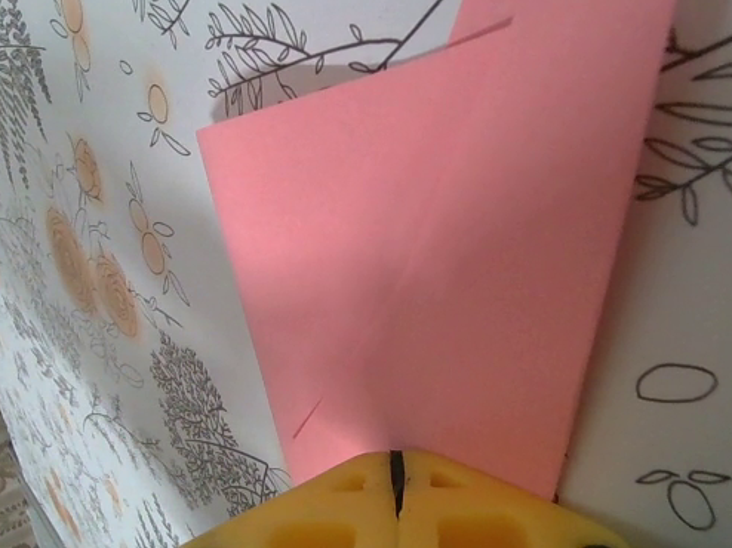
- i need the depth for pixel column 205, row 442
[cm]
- 16.4 cm
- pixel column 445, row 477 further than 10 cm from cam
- no
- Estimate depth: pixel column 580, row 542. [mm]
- 63 mm
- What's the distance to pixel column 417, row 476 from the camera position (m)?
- 0.080 m
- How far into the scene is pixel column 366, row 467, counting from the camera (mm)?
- 84 mm
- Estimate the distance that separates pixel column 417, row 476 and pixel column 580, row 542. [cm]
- 2.4 cm
